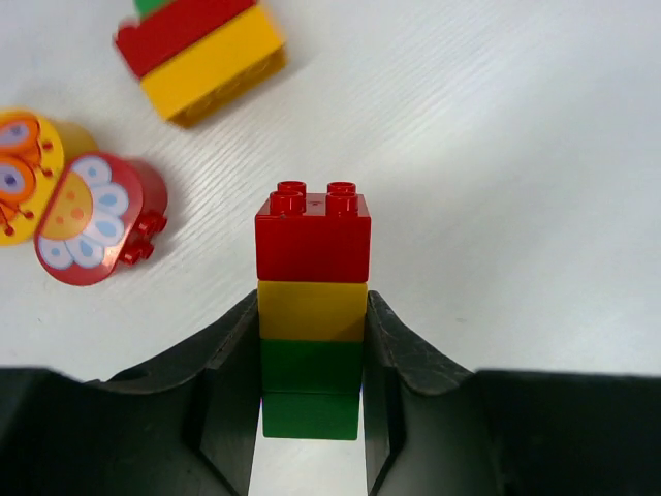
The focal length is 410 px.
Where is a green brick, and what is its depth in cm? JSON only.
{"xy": [304, 415], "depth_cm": 13.1}
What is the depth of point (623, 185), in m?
0.22
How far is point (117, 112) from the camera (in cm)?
20.3
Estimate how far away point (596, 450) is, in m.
0.03
